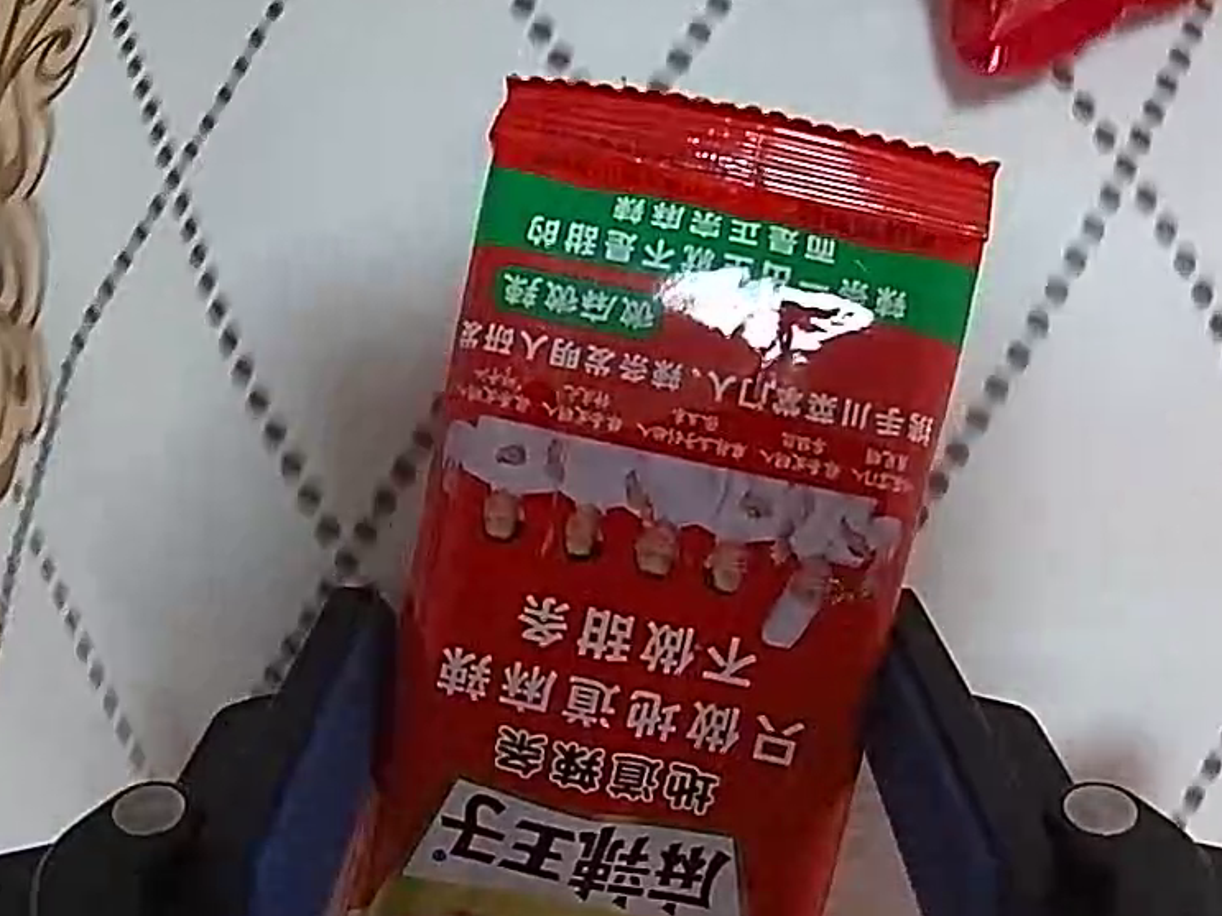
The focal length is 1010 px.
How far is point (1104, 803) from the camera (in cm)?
7.2
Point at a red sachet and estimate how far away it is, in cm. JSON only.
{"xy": [712, 313], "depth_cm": 9.9}
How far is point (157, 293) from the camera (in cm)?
14.9
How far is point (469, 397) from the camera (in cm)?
10.1
